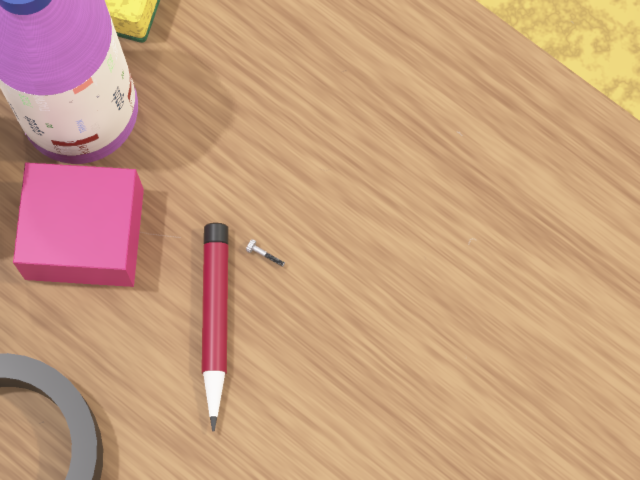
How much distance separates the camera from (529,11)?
203.5 centimetres

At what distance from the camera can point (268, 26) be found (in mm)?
1065

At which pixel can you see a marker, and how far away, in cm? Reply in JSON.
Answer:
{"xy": [215, 314], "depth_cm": 100.8}

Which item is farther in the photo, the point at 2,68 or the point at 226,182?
the point at 226,182

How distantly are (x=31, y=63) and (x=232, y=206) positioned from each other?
16.3 cm

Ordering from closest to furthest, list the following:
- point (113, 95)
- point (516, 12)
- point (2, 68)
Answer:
point (2, 68) < point (113, 95) < point (516, 12)

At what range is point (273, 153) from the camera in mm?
1045

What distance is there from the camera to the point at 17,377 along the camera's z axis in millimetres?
991

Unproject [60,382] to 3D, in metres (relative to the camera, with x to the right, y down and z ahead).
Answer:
(-0.132, 0.072, 0.990)

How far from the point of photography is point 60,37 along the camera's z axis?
2.989 feet

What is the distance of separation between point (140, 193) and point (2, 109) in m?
0.094

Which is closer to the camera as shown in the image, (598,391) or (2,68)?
(2,68)

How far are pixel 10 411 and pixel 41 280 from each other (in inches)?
2.79

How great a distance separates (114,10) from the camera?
1.035 m

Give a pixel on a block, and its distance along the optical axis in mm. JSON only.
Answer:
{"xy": [79, 224], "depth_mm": 1000}

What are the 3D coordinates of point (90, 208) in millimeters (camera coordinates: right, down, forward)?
(-118, -16, 1002)

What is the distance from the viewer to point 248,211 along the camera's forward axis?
1036 millimetres

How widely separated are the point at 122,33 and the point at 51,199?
112 millimetres

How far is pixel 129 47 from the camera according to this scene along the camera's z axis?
3.490ft
